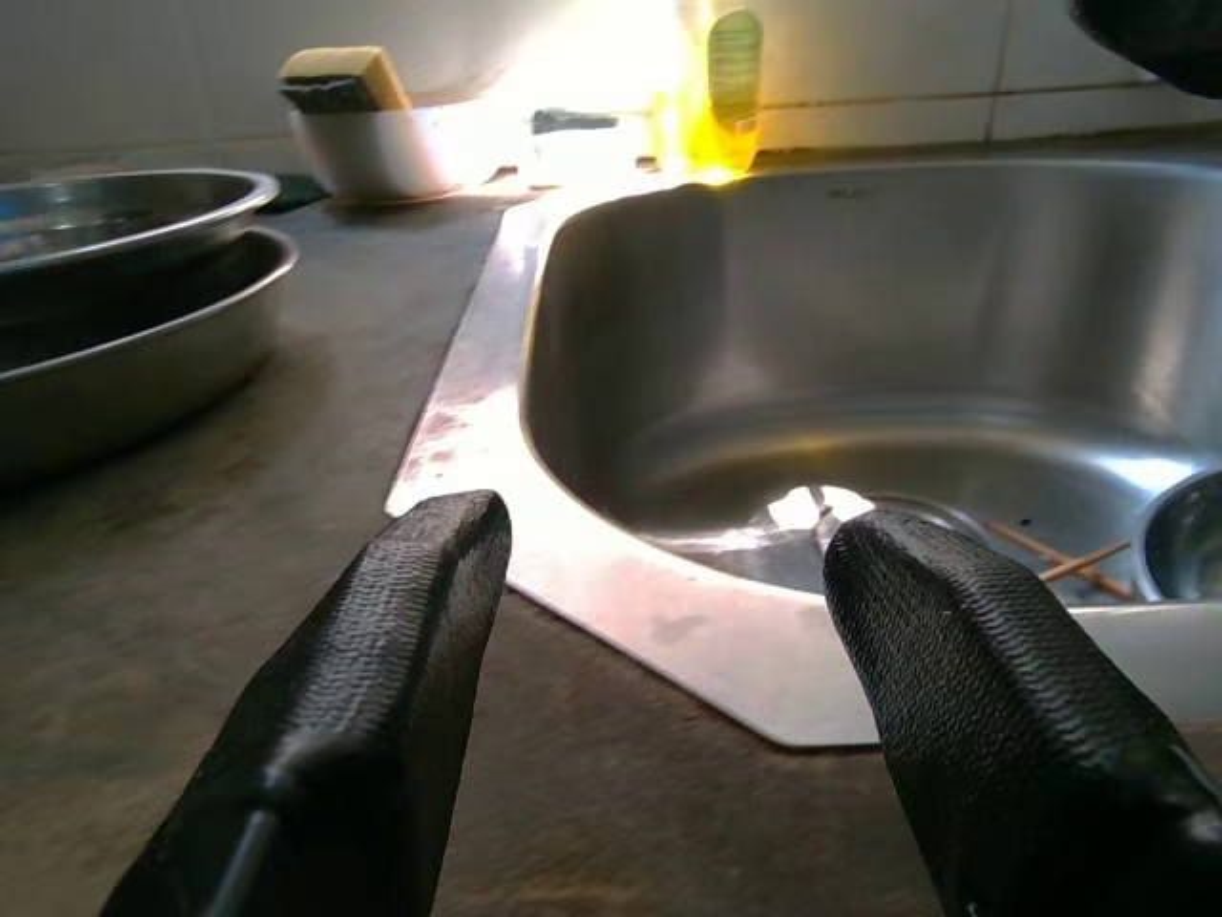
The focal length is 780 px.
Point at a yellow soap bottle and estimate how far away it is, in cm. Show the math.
Pixel: (707, 138)
Opposite edges: (669, 88), (759, 90)
Size in the image = √((759 - 669)² + (90 - 88)²) = 90 px
Physical size ≈ 5.7 cm
Distance = focal length × physical size / size in the image = 780 × 5.7 / 90 = 49.4 cm
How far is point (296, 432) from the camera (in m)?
0.215
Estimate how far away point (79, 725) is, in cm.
12.4
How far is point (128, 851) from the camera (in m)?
0.103
